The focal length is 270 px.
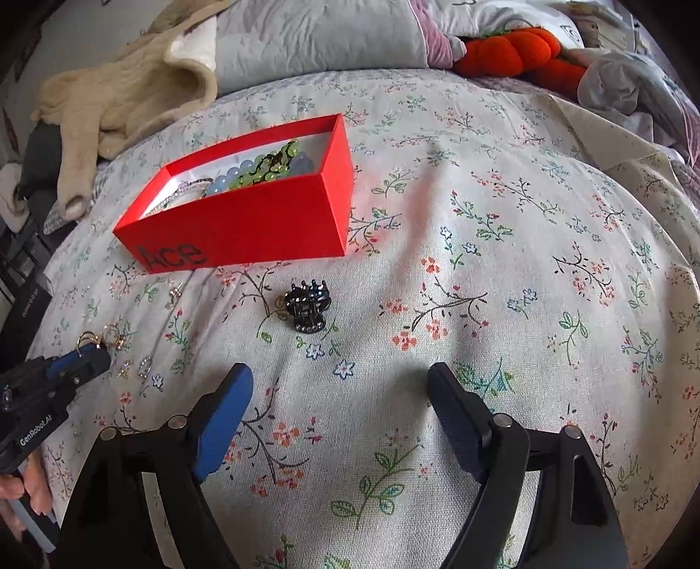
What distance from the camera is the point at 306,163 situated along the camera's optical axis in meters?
0.148

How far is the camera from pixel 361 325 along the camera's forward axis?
5.12 inches

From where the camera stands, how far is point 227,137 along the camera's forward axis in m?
0.372

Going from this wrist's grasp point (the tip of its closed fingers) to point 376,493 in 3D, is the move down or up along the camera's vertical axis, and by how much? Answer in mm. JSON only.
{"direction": "down", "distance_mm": 39}

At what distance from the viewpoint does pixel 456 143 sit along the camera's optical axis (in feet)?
0.741

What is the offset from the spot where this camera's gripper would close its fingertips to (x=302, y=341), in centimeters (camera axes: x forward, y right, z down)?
(0.1, -2.1, -1.4)

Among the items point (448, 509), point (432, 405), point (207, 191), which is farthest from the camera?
point (207, 191)

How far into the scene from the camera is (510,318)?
118mm

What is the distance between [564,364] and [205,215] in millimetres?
211

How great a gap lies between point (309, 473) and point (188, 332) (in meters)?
0.118

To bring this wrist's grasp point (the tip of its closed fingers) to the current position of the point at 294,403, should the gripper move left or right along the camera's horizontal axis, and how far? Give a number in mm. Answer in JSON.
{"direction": "left", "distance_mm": 22}

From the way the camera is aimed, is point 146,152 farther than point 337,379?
Yes

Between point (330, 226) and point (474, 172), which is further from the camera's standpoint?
point (474, 172)

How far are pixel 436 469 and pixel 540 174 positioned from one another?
25.7 centimetres

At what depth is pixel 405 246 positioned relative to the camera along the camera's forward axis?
151 millimetres

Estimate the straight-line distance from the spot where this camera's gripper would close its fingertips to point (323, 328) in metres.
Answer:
0.023

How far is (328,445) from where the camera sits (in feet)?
0.319

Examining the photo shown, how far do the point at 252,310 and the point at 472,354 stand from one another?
0.116m

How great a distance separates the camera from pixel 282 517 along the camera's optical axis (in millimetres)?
77

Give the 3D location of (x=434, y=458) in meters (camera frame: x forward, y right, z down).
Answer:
(0.088, 0.037, 0.065)

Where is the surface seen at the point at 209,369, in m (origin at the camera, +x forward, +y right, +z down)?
(0.124, -0.069, 0.039)

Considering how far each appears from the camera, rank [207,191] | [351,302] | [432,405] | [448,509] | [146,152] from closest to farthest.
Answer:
[448,509]
[432,405]
[351,302]
[207,191]
[146,152]

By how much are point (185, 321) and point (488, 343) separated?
0.597 feet

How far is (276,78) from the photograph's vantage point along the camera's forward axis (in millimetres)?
545

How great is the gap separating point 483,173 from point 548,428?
20.1cm

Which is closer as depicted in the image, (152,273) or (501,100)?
(152,273)

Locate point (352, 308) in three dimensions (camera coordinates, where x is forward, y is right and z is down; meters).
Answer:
(0.136, 0.005, 0.007)
